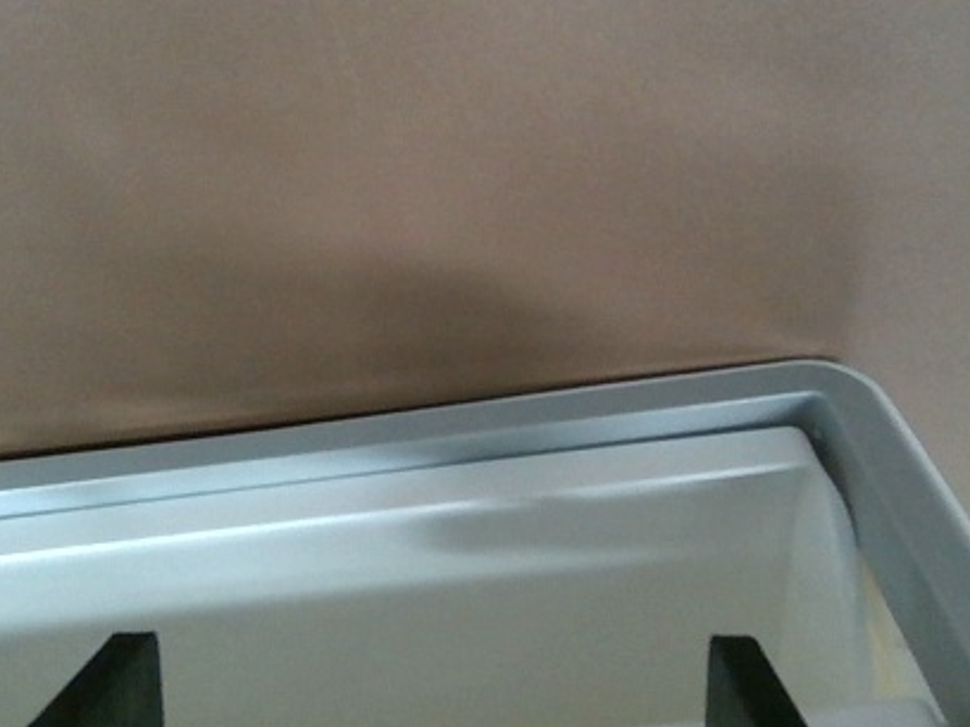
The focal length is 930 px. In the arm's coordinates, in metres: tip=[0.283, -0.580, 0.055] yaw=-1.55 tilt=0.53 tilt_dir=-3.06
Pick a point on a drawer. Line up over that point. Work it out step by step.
Drawer: at (434, 542)
Going straight down, the gripper lands at: (433, 686)
Error right in the image ≈ 0.000 m
Error up in the image ≈ -0.011 m (measured in the arm's xy plane; from this camera angle, the point appears above the landing spot)
Image right, in the arm's axes = (cos(yaw), sin(yaw)) = (cos(-1.55), sin(-1.55)) = (0.021, -1.000)
Image up, in the arm's axes = (-sin(yaw), cos(yaw)) = (1.000, 0.021)
Move = error right × image right + error up × image up = 0.000 × (0.021, -1.000) + (-0.011) × (1.000, 0.021) = (-0.011, 0.000) m
Target = tip + move = (0.283, -0.580) + (-0.011, 0.000) = (0.272, -0.580) m
Distance to move = √((-0.011)² + 0.000²) = 0.011 m
Lined up before the move (within 0.02 m)? 0.011 < 0.02, so yes
